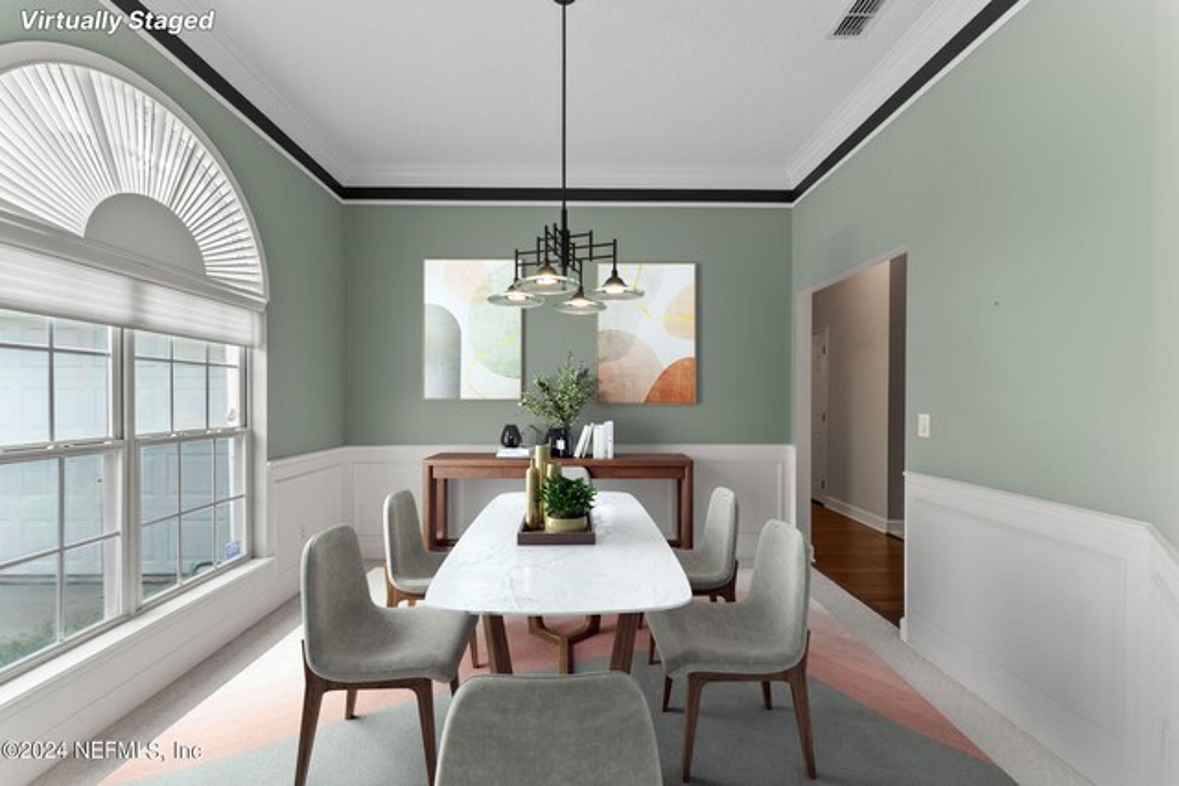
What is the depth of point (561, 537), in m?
2.135
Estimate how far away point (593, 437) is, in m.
4.074
